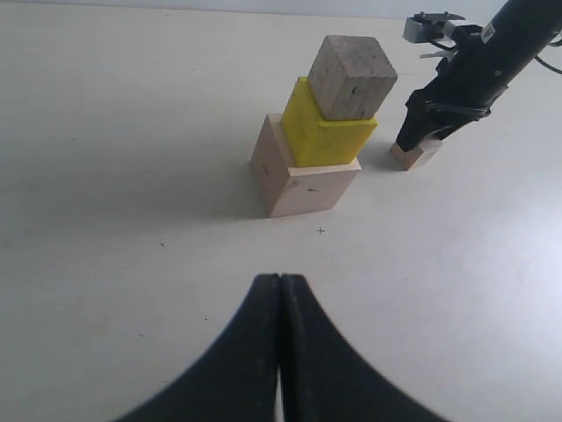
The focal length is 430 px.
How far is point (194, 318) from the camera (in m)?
0.383
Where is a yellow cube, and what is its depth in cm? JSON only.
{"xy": [319, 141], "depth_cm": 38.3}
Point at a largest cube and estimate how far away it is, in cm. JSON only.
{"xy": [293, 191], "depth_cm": 42.8}
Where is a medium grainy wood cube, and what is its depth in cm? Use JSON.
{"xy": [352, 76], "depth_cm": 33.4}
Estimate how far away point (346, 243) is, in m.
0.473
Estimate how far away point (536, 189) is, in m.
0.608
